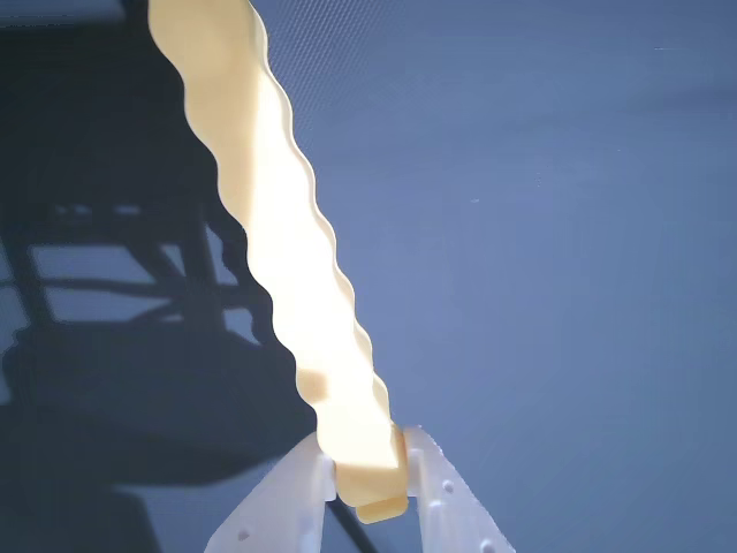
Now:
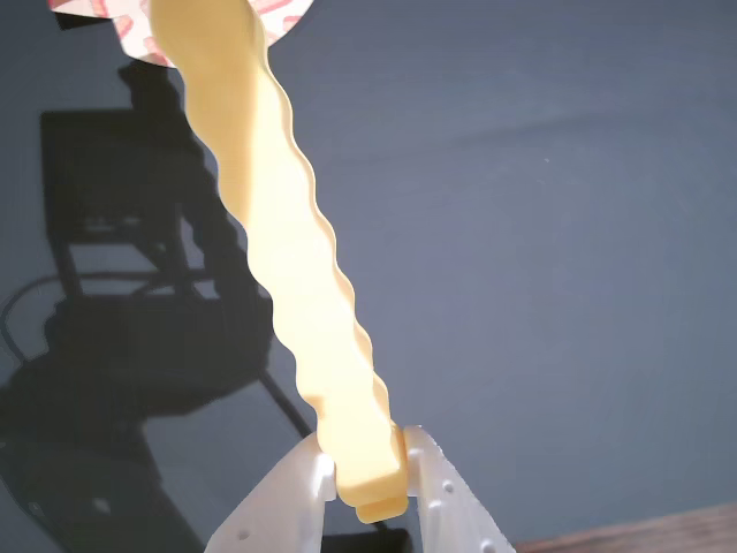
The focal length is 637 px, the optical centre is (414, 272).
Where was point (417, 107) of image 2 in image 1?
[544, 63]
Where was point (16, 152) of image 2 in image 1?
out of view
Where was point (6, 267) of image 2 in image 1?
out of view
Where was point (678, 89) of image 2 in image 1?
out of view
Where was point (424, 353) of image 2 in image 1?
[533, 402]
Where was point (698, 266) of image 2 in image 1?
out of view
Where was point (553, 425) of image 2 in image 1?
[676, 484]
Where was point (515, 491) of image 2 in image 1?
out of view
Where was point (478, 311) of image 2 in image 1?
[608, 348]
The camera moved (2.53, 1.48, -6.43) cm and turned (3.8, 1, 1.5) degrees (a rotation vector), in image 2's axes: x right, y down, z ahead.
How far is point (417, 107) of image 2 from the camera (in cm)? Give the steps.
Same point in image 1: (544, 63)
Lens distortion: too large to triangulate
Estimated depth ≈ 20.2 cm
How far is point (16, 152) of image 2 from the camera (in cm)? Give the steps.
Same point in image 1: out of view, so can't triangulate
Estimated depth ≈ 20.4 cm
